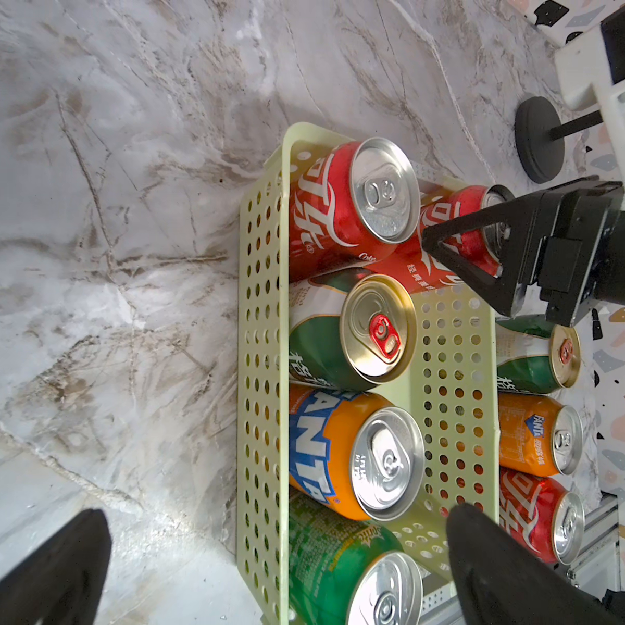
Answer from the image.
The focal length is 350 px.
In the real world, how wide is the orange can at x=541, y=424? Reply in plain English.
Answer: Roughly 7.1 centimetres.
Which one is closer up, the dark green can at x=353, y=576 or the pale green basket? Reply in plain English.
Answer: The dark green can is closest.
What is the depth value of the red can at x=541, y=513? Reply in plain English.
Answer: I'd estimate 28.2 centimetres.
